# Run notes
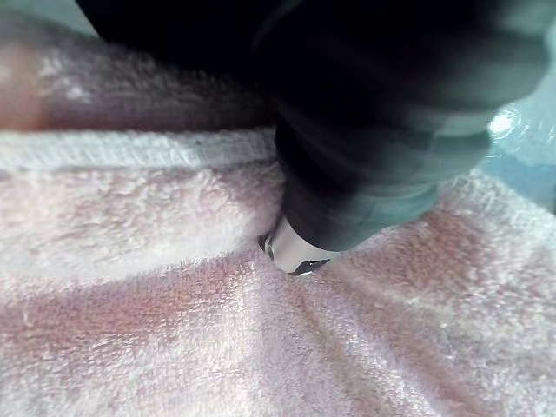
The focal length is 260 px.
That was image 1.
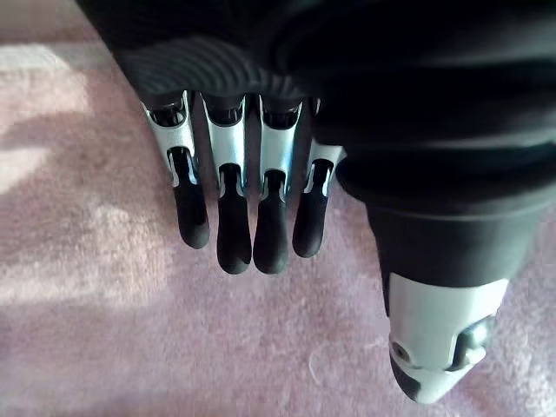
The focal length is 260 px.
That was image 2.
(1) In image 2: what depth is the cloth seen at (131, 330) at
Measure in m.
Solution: ~0.150 m
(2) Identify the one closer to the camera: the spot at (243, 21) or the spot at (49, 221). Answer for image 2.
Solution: The spot at (243, 21)
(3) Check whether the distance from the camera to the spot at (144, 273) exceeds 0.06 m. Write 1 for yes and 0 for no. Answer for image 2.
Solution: 1
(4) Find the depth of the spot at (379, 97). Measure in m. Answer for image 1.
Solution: ~0.053 m
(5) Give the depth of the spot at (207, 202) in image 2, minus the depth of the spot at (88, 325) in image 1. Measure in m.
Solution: 0.033 m
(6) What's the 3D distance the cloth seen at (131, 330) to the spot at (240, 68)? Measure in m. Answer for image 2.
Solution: ~0.152 m
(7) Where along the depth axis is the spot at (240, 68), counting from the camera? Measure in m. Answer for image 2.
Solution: ~0.070 m
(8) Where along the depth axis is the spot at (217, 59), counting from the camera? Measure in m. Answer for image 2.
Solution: ~0.067 m
